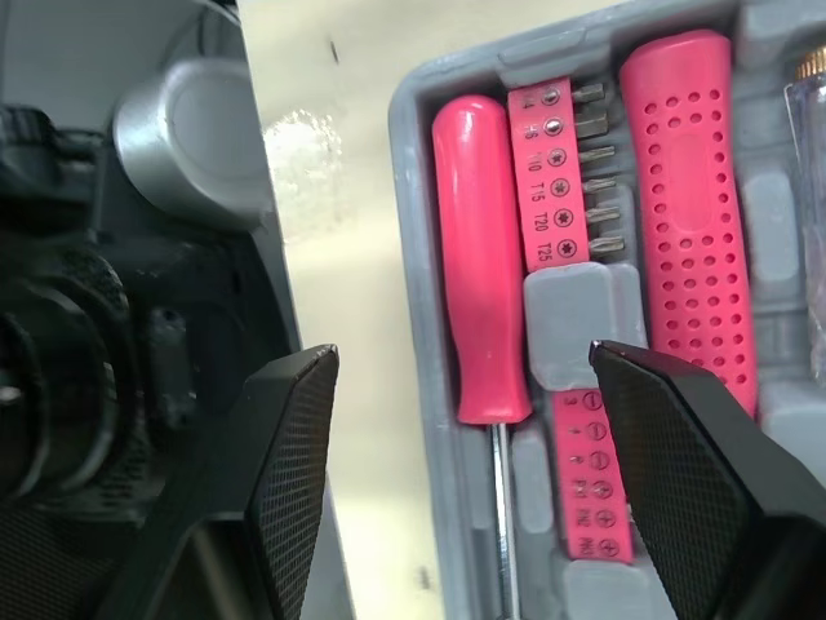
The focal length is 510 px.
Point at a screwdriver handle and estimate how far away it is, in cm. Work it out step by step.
Position in the image: (474, 171)
Edges: (468, 96), (496, 422)
Size in pixels = sqrt((496 - 468)^2 + (422 - 96)^2) = 327 px
True size: about 8.6 cm
Depth = focal length * true size / size in pixels = 510 * 8.6 / 327 = 13.4 cm
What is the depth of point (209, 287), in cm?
26.2
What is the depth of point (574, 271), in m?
0.13
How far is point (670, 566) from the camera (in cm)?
7.4
